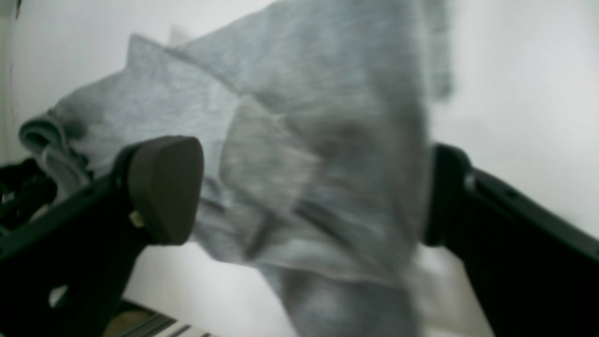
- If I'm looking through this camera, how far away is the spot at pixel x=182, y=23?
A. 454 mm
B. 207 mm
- B.
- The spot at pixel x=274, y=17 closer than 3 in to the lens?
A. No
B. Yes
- A.
